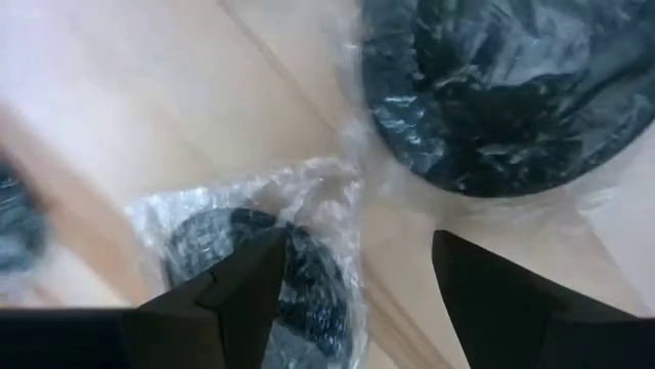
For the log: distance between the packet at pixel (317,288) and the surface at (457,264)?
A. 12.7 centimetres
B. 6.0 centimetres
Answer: B. 6.0 centimetres
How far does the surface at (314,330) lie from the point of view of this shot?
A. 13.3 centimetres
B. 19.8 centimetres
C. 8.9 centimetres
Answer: A. 13.3 centimetres
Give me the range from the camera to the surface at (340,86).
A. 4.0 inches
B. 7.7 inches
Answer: A. 4.0 inches
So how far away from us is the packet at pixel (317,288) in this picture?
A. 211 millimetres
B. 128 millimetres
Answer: B. 128 millimetres
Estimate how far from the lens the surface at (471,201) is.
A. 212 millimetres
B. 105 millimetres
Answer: B. 105 millimetres
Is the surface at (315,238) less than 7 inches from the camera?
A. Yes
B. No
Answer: A. Yes
